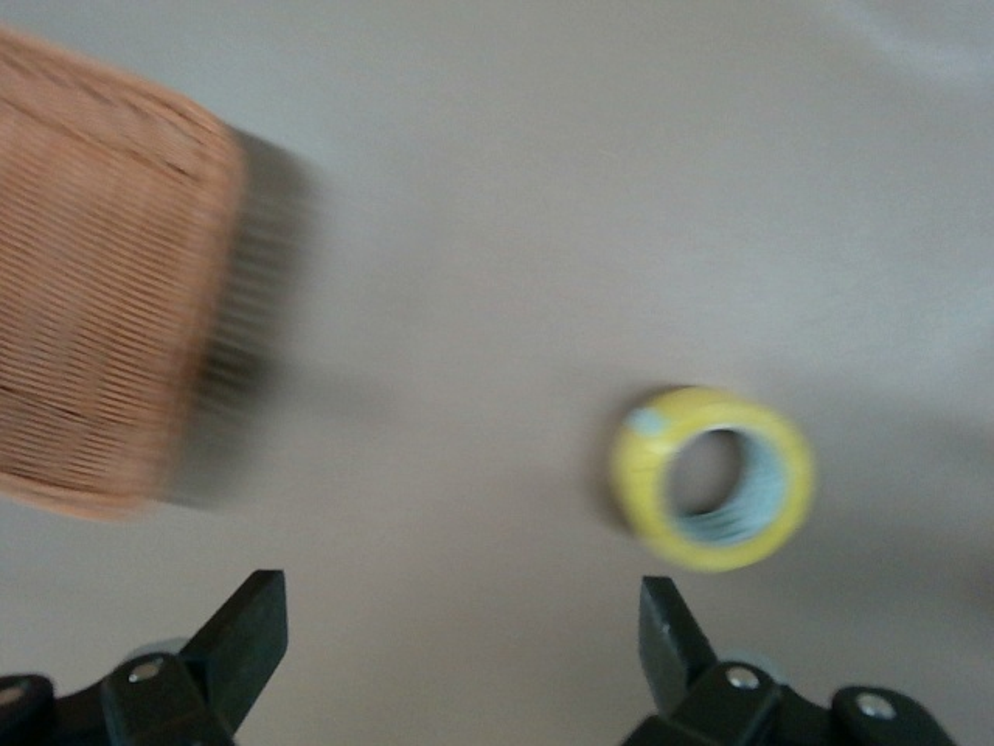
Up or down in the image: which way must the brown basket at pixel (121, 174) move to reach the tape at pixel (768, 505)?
down
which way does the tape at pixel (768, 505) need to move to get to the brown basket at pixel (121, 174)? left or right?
left
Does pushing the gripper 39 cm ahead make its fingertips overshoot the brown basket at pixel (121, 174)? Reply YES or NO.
YES
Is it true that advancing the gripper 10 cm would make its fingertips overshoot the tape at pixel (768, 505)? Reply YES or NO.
NO
